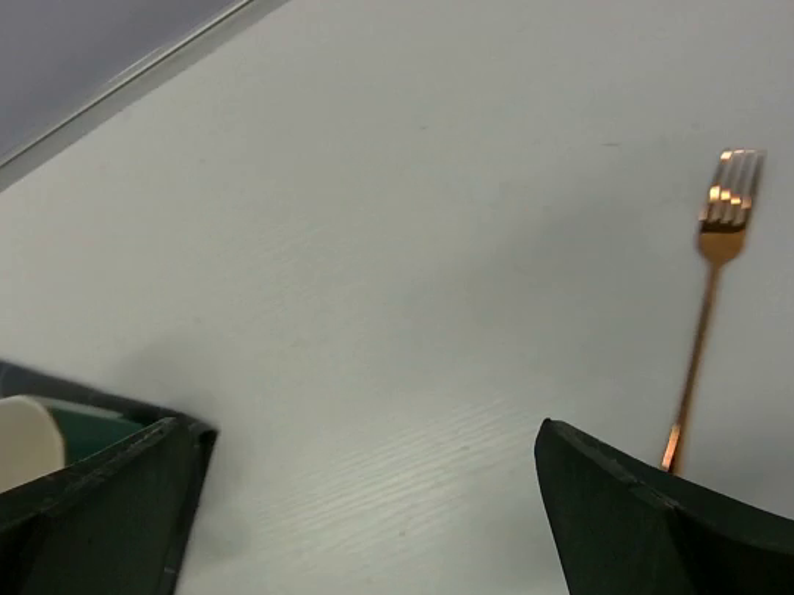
The gripper is over the cup at (19, 440) and must go to the copper fork at (731, 199). Which way across the image should it move, left or right? Return JSON. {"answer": "right"}
To get the copper fork at (731, 199) sliding toward the cup at (19, 440), which side of it do I hit, right or left, camera view? Return JSON. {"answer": "right"}
